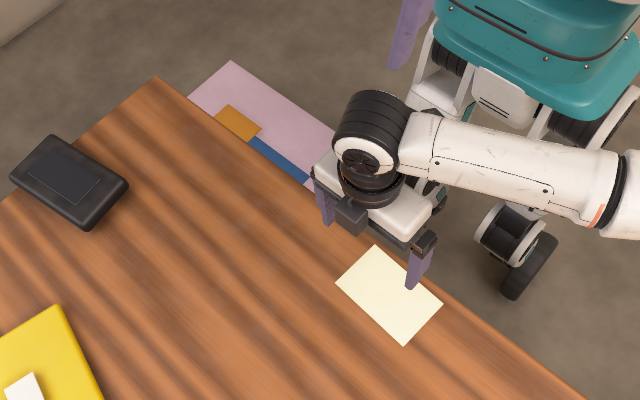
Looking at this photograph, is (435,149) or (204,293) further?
(204,293)

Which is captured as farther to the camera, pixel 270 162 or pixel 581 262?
pixel 581 262

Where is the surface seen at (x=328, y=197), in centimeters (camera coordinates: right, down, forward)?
(1.1, -0.3, 71.4)

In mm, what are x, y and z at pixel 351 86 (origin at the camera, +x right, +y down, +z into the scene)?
(112, -402, 2032)

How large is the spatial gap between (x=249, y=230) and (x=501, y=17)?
49.4 cm

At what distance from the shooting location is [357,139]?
0.488 m

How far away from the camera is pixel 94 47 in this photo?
7.267 ft

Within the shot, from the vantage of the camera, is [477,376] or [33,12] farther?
[33,12]

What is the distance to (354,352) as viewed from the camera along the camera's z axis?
0.830 metres

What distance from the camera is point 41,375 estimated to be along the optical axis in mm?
834

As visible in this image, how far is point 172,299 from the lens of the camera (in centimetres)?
88.9

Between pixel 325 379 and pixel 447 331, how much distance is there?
190 mm

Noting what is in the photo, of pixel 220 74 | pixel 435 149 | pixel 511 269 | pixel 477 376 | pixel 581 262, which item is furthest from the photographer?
pixel 220 74

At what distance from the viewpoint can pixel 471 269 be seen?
1681 millimetres

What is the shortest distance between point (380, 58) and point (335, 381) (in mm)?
1499

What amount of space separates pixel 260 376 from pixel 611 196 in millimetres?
554

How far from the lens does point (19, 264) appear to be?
93.7 cm

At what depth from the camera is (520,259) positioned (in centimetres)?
123.4

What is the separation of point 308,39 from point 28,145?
1.073 m

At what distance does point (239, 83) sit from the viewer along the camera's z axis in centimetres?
206.8

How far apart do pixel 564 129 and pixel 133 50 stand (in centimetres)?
170.2

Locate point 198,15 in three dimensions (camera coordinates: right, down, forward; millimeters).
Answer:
(-478, -726, 2254)

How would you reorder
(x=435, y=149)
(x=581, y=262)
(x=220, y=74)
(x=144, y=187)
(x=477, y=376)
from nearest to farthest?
(x=435, y=149)
(x=477, y=376)
(x=144, y=187)
(x=581, y=262)
(x=220, y=74)
